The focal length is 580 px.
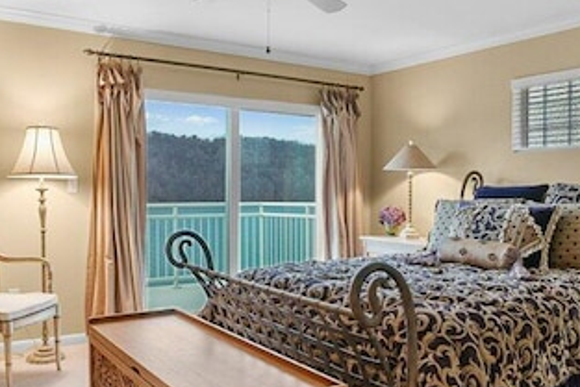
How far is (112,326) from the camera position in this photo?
2.96 metres

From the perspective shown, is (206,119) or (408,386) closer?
(408,386)

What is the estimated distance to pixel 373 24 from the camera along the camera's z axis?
15.4 feet

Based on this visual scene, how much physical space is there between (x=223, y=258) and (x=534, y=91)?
10.1 ft

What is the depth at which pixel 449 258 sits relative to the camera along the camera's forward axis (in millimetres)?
3555

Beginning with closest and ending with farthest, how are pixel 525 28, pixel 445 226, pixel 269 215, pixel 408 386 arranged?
pixel 408 386, pixel 445 226, pixel 525 28, pixel 269 215

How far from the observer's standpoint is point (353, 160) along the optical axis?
6036 millimetres

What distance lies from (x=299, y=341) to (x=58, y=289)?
8.62 feet

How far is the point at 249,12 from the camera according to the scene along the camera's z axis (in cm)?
436

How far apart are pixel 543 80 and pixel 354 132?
195 centimetres

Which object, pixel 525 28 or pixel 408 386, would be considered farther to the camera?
pixel 525 28

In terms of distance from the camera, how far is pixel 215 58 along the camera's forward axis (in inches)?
210

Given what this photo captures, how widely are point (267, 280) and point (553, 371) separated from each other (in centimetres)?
142

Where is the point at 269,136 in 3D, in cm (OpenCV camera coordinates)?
(-21, -57, 575)

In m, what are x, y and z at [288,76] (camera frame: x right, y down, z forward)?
(-0.02, -1.15, 5.72)

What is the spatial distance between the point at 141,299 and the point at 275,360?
2.60m

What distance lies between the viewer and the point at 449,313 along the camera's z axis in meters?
2.33

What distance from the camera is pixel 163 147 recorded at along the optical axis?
16.8 ft

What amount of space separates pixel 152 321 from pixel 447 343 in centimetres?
159

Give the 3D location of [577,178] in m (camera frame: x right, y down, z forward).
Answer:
(2.18, -0.11, 4.47)

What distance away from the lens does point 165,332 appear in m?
2.86

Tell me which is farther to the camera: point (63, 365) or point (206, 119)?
point (206, 119)

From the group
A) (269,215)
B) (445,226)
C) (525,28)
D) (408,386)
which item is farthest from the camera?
(269,215)
